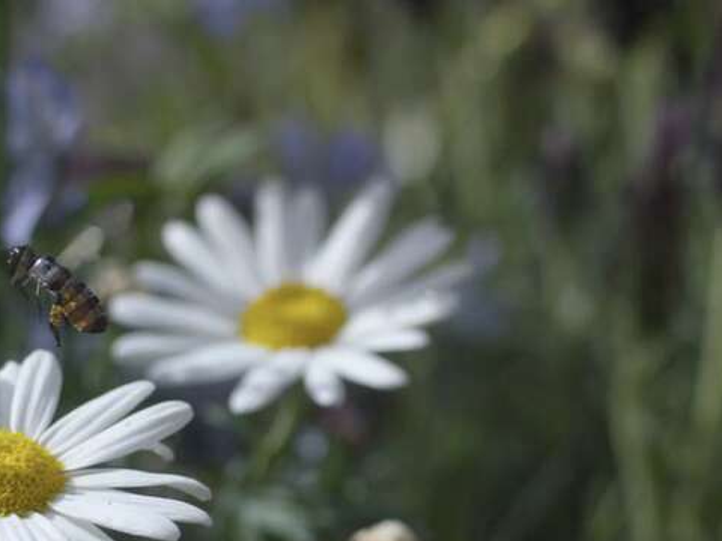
What size is the bee at (57, 292) along its longest edge? Answer: 1.5 cm
How far away does the bee at (57, 292) sit from the point where this was shot? Answer: 27.6 cm
What's the distance from my viewpoint to the white petal at (137, 481)? Answer: 25.0 cm
